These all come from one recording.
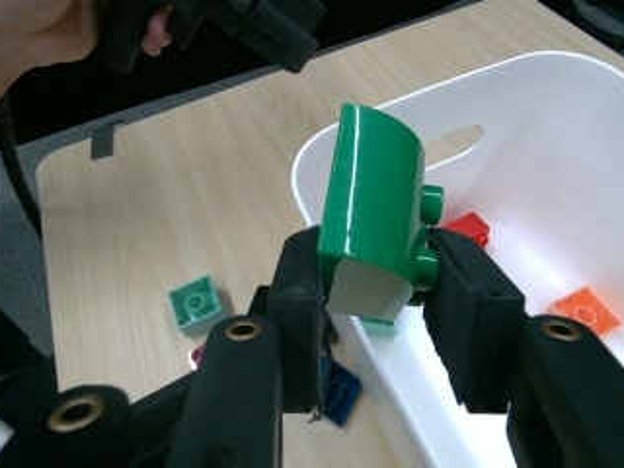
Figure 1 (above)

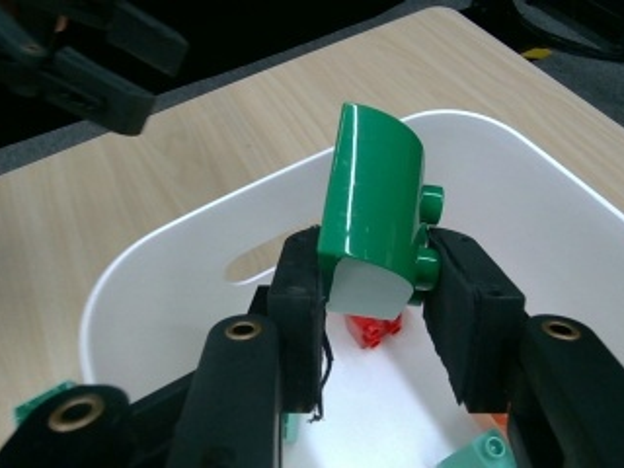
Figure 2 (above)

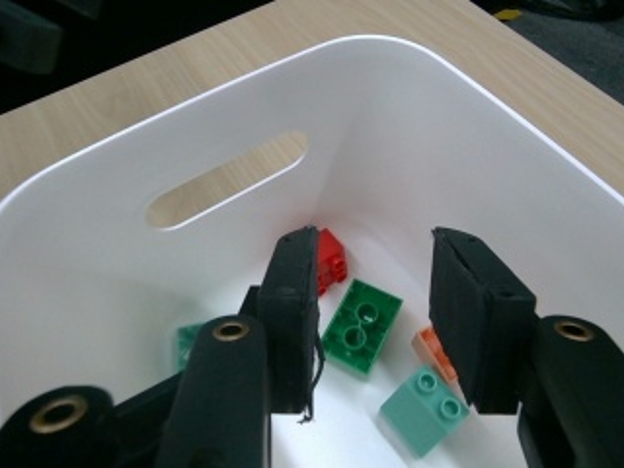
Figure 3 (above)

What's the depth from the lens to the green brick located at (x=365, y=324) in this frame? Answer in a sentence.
From the viewpoint of this photo, the green brick located at (x=365, y=324) is 23.5 cm away.
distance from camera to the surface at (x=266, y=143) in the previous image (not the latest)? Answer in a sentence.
The surface at (x=266, y=143) in the previous image (not the latest) lies at roughly 38.5 cm from the camera.
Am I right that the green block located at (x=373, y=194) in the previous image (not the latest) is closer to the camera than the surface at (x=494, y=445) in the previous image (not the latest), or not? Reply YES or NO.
YES
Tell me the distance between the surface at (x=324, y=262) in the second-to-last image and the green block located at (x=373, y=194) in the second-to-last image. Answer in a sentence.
As the crow flies, the surface at (x=324, y=262) in the second-to-last image to the green block located at (x=373, y=194) in the second-to-last image is 1.7 cm.
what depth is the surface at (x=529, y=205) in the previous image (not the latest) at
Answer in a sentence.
The distance between the lens and the surface at (x=529, y=205) in the previous image (not the latest) is 17.9 cm.
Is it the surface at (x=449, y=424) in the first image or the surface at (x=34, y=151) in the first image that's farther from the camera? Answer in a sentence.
Between the surface at (x=449, y=424) in the first image and the surface at (x=34, y=151) in the first image, the more distant from the lens is the surface at (x=34, y=151) in the first image.
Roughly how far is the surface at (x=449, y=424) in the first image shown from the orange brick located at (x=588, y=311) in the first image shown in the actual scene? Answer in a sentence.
The distance from the surface at (x=449, y=424) in the first image shown to the orange brick located at (x=588, y=311) in the first image shown is 11.4 cm.
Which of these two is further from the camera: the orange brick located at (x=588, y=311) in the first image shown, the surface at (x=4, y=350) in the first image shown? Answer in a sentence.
Of the orange brick located at (x=588, y=311) in the first image shown and the surface at (x=4, y=350) in the first image shown, the one farther from the camera is the surface at (x=4, y=350) in the first image shown.
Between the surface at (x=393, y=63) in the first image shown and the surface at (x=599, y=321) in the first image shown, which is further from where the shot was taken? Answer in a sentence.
Of the surface at (x=599, y=321) in the first image shown and the surface at (x=393, y=63) in the first image shown, the camera is farther from the surface at (x=393, y=63) in the first image shown.
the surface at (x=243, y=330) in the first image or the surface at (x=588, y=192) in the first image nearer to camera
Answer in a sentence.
Of the surface at (x=243, y=330) in the first image and the surface at (x=588, y=192) in the first image, the one in front from the camera's view is the surface at (x=243, y=330) in the first image.
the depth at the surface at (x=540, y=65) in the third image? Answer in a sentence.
The surface at (x=540, y=65) in the third image is at a depth of 37.2 cm.
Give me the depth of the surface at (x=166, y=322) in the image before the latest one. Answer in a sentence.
The photo places the surface at (x=166, y=322) in the image before the latest one at a depth of 18.5 cm.
